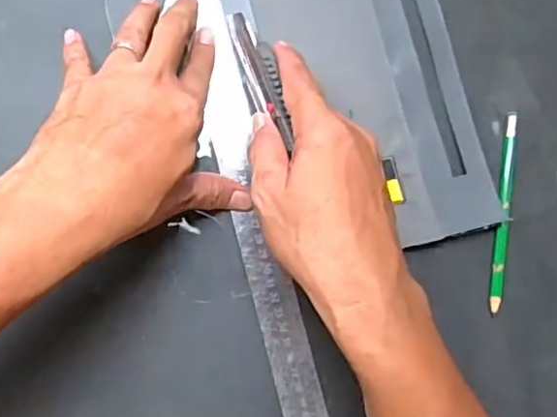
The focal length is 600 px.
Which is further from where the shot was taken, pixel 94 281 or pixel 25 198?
pixel 94 281

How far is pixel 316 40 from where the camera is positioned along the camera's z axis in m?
0.408

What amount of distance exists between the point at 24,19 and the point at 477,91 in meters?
0.306

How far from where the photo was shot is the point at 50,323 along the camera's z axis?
0.380 metres

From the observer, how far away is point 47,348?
38.0 centimetres

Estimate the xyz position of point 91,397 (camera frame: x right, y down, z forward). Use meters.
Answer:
(-0.121, 0.122, 0.379)

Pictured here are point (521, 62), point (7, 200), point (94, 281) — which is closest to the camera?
point (7, 200)

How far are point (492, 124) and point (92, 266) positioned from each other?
286 mm

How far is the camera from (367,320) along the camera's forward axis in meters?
0.296

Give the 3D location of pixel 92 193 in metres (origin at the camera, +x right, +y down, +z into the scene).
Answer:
(-0.088, -0.007, 0.277)

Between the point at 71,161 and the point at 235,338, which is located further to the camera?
the point at 235,338

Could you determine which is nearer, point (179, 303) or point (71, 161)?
point (71, 161)

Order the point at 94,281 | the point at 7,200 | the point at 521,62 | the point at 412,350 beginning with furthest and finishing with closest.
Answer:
the point at 521,62, the point at 94,281, the point at 412,350, the point at 7,200

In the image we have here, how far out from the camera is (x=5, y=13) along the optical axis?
1.234 feet

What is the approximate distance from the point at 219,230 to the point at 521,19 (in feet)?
0.860

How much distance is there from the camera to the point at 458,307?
0.411m

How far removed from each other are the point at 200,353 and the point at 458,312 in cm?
17.6

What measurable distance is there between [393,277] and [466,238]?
128 millimetres

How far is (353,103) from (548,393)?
23.7 centimetres

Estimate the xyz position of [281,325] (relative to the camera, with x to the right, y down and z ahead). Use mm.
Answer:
(2, 76, 389)

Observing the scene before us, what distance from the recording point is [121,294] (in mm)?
383

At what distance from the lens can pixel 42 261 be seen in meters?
0.262

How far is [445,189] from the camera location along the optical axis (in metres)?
0.407
